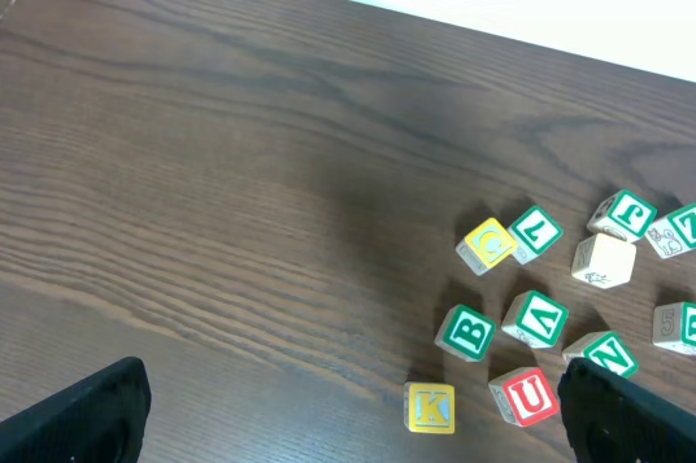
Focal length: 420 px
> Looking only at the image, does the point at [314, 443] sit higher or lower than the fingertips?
lower
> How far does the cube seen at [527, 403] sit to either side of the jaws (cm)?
right by 11.7cm
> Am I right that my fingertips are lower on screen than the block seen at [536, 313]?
yes
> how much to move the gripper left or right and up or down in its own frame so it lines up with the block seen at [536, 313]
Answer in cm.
right by 13.0cm, then down by 10.7cm
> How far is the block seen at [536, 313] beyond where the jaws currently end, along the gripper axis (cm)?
17.0cm
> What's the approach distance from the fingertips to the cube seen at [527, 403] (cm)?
13.0cm
